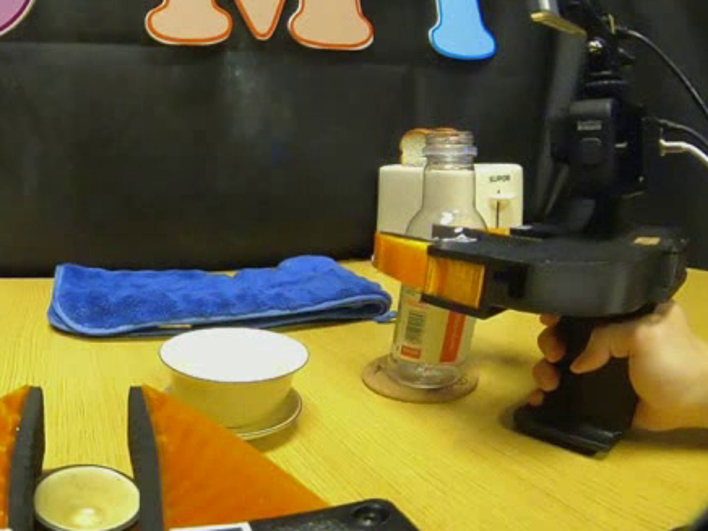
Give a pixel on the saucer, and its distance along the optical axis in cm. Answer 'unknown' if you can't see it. (271, 424), 29 cm
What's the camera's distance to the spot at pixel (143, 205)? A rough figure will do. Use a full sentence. From the lens, the spot at pixel (143, 205) is about 60 cm away.
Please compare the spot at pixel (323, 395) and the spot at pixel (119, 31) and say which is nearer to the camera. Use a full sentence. Between the spot at pixel (323, 395) and the spot at pixel (119, 31), the one more in the foreground is the spot at pixel (323, 395).
